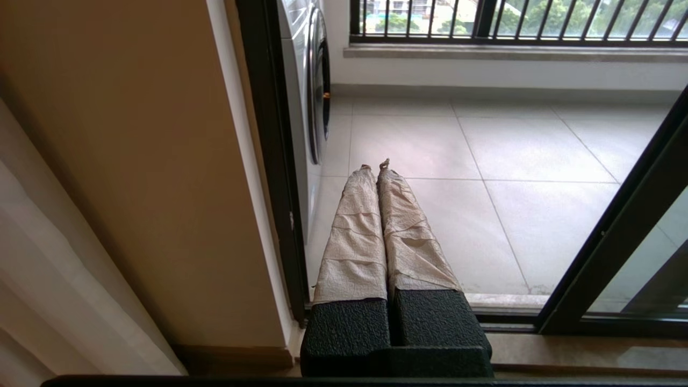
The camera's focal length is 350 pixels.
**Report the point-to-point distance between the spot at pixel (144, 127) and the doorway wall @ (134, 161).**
roughly 7.5 cm

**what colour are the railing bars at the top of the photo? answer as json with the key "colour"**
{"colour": "black"}

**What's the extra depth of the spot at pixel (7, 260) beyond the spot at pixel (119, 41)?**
roughly 7.2 cm

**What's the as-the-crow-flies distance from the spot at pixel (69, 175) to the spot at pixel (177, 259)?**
roughly 23.6 cm

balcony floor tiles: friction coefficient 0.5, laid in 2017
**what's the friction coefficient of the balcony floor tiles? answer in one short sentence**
the floor tiles have a friction coefficient of 0.5.

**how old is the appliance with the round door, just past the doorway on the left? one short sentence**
i can't tell how old it is from the photo.

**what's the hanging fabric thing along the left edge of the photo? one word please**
curtain

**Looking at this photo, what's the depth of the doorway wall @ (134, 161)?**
roughly 54.7 cm

